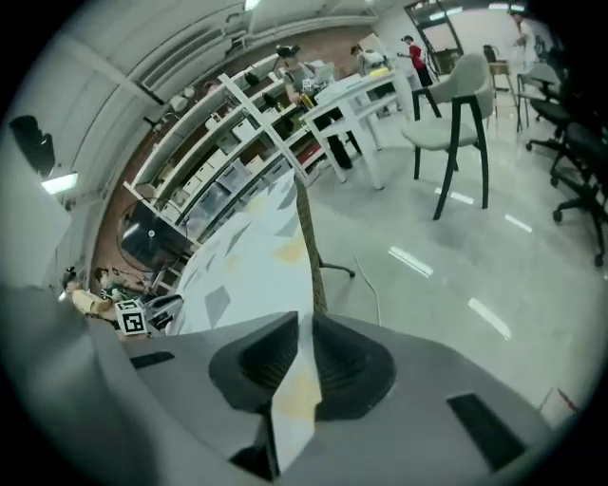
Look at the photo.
From the lens, pixel <336, 144> is about 1.5 meters away.
From the camera's viewpoint, the closer of pixel <402, 228> and pixel <210, 189> is pixel <402, 228>.
The distance from the camera to pixel <356, 225> is 1.0 meters.
